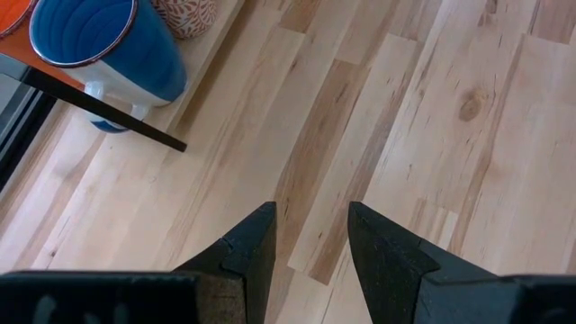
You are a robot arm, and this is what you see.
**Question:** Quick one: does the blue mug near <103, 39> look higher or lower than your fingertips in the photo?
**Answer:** higher

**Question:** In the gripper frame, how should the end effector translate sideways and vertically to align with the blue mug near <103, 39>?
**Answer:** left 173 mm, up 72 mm

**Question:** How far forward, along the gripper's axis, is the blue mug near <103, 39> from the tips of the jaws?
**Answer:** 174 mm

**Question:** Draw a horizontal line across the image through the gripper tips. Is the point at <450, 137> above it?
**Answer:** yes

